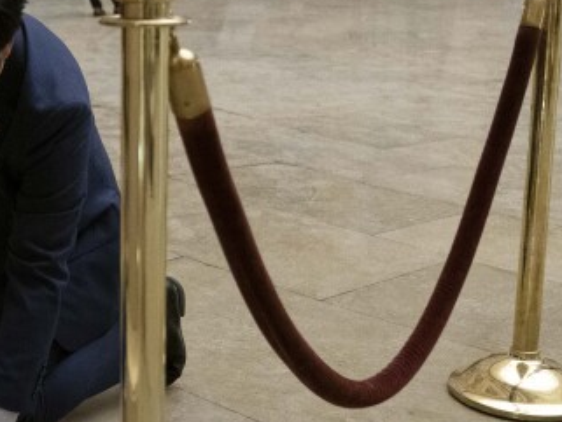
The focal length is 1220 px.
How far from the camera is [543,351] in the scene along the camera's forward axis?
11.1 feet

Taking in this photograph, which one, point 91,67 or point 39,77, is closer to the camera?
point 39,77

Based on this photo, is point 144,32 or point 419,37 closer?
point 144,32

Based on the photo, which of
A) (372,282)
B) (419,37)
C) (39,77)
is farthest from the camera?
(419,37)

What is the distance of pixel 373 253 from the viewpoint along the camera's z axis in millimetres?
4280

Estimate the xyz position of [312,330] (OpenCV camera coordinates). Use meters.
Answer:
(0.08, 0.33, 3.43)

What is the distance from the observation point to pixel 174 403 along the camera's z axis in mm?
2821

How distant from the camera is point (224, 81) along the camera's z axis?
8.31 meters

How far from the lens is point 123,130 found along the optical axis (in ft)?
5.27

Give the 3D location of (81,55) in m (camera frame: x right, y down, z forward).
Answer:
(-1.54, -1.21, 9.35)

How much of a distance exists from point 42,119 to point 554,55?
1.28 meters

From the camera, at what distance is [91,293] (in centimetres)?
261

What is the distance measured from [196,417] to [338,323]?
0.84 m

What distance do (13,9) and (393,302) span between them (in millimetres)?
1975

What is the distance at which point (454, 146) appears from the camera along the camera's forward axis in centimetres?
631

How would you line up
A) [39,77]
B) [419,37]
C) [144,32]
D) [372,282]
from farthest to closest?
[419,37]
[372,282]
[39,77]
[144,32]

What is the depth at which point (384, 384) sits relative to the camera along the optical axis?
2.16 metres

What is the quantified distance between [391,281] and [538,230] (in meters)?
0.94

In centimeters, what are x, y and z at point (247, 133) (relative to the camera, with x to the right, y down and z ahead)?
(-18, -40, 639)

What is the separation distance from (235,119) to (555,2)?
157 inches

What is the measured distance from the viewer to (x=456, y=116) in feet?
23.6

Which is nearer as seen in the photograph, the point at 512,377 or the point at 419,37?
the point at 512,377

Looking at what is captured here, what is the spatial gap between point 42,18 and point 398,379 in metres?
10.7
